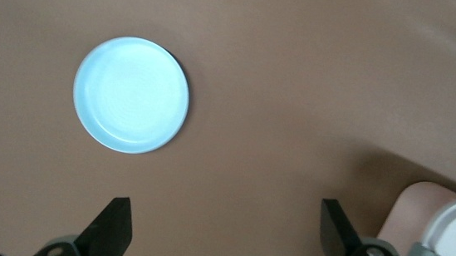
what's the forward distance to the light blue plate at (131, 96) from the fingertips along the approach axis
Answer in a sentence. The light blue plate at (131, 96) lies ahead of the gripper tips, along the gripper axis, by 36.4 centimetres.
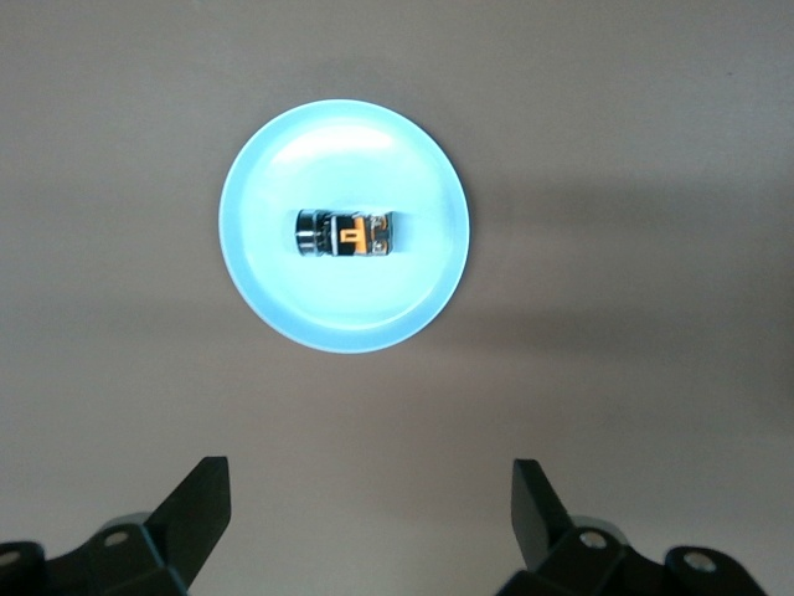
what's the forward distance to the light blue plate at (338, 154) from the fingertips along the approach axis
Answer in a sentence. The light blue plate at (338, 154) lies ahead of the gripper tips, along the gripper axis, by 19.7 centimetres.
